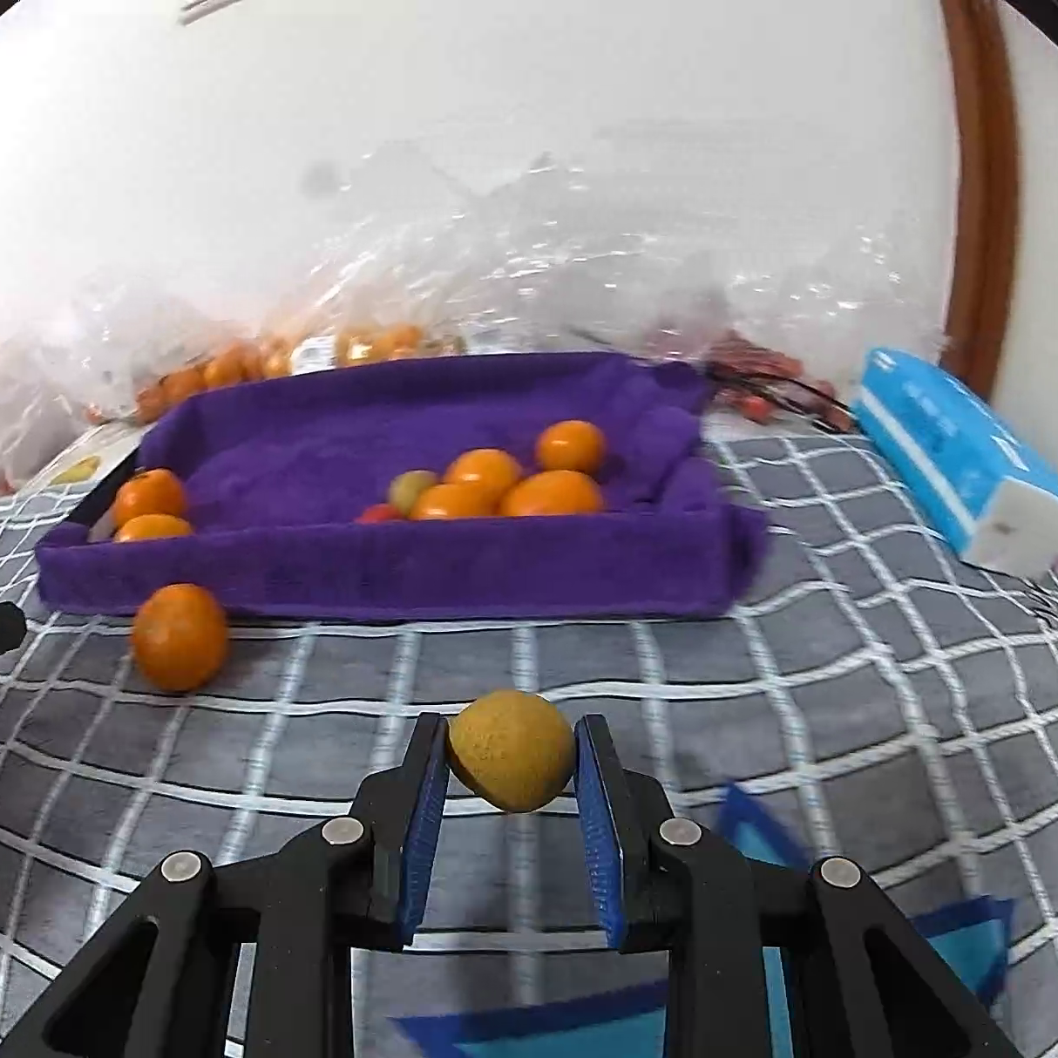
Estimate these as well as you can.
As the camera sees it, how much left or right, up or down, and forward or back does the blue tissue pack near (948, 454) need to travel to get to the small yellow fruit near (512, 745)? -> 22.6 centimetres left / 10.2 centimetres down / 10.1 centimetres back.
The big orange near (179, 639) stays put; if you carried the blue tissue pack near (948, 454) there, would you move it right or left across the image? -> Left.
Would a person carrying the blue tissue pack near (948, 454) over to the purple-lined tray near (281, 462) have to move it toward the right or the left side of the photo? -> Left.
